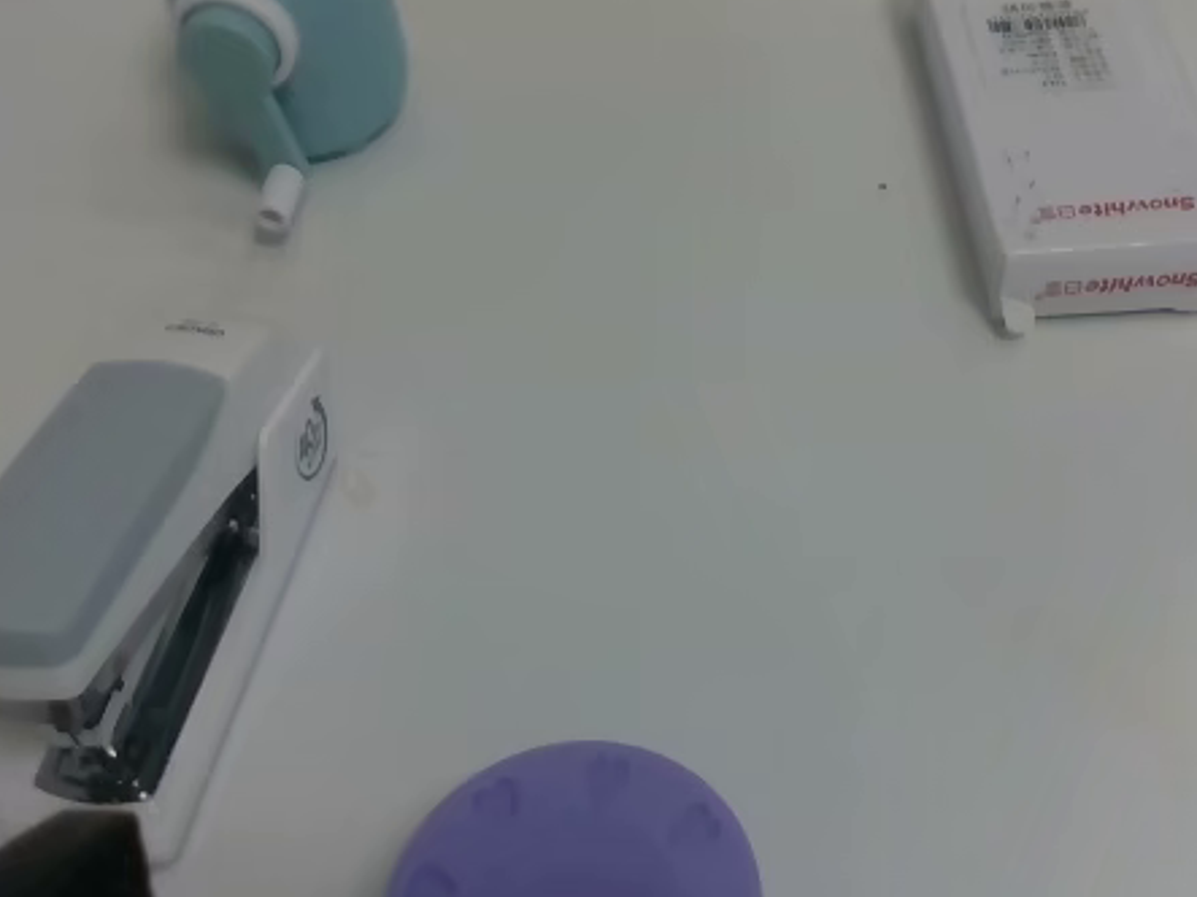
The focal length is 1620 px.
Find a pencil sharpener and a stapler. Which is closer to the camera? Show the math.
Pencil sharpener: at (290, 4), depth: about 47.8 cm
Stapler: at (125, 568), depth: about 35.6 cm
Comparison: 35.6 < 47.8
Closer to the camera: stapler
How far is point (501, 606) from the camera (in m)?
0.434
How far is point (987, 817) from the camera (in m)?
0.398
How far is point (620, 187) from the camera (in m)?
0.532
